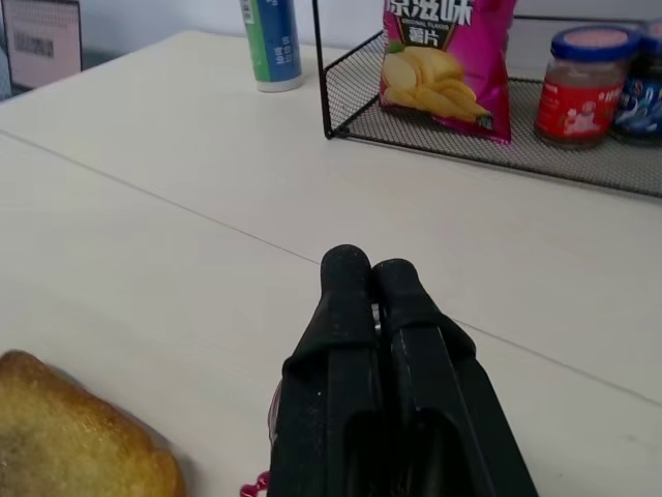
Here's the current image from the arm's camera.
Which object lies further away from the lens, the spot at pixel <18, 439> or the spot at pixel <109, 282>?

the spot at pixel <109, 282>

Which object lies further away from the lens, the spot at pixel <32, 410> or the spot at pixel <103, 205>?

the spot at pixel <103, 205>

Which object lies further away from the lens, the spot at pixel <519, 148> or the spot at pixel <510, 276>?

the spot at pixel <519, 148>

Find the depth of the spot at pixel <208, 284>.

26.3 cm

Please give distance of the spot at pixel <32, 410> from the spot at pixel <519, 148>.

37.7 cm

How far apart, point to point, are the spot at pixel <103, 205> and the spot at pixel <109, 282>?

10.0 cm

